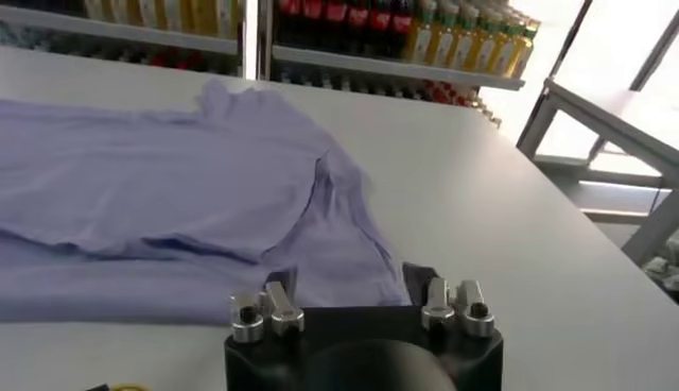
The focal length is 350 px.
Looking at the point at 199,349 and the point at 615,221, the camera sits closer to the point at 199,349.
Seen from the camera, the point at 503,80 lies further off than the point at 246,177 by about eight hundred eleven millimetres.
Relative to the camera, the point at 436,227 sits at a depth of three hundred ninety-five millimetres.
Measured from the camera, the point at 637,190 is two thousand three hundred sixty millimetres away.
In camera coordinates, the point at 298,90 has a depth of six hundred forty millimetres.
The 3D distance between the point at 298,90 and the point at 199,349 comes to five hundred one millimetres.
The point at 615,221 and the point at 637,190 are one thousand one hundred ninety-eight millimetres apart.
